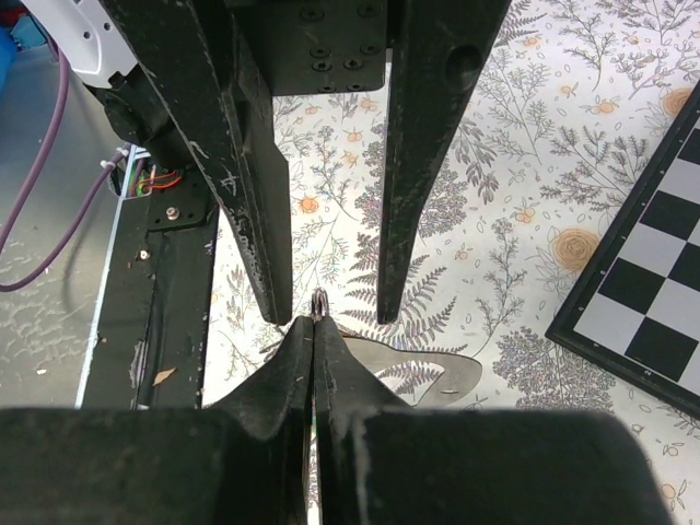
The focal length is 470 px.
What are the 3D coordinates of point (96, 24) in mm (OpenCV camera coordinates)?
(-201, -189, 360)

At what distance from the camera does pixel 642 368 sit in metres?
0.344

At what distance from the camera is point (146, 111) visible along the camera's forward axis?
42.3cm

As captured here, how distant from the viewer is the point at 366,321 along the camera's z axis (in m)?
0.418

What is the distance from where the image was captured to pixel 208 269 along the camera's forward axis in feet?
1.547

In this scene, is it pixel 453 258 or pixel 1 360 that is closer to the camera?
pixel 453 258

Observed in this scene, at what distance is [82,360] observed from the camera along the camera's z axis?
0.450m

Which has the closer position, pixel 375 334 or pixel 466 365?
pixel 466 365

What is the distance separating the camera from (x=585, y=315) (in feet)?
1.202

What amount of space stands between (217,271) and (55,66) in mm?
490

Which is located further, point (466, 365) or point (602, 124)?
point (602, 124)

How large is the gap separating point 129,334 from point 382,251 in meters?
0.401

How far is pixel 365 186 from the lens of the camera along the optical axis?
1.580 feet

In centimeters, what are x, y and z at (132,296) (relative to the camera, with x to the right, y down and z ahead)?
(-22.4, 3.6, 47.2)

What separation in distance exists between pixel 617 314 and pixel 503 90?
0.260 metres

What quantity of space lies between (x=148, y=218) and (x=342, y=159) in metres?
0.225

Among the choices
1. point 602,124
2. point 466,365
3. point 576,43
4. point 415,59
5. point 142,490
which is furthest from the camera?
point 576,43

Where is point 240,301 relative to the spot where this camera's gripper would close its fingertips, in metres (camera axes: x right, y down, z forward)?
(-0.095, 0.017, 0.301)

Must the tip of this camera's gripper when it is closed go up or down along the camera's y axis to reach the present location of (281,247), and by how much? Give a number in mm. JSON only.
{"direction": "up", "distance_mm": 24}

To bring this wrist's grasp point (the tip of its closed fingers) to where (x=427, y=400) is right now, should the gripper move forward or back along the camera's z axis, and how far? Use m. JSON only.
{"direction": "forward", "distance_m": 0.232}

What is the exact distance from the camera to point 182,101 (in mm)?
104

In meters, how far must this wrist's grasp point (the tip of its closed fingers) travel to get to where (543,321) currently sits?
0.295

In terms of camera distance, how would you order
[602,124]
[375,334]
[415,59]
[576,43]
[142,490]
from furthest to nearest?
[576,43], [602,124], [375,334], [415,59], [142,490]

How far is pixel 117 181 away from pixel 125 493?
23.56 inches

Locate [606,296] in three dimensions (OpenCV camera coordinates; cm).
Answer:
(19.3, 2.6, 37.0)

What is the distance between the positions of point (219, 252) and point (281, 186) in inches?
13.74

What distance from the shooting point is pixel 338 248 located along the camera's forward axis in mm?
456
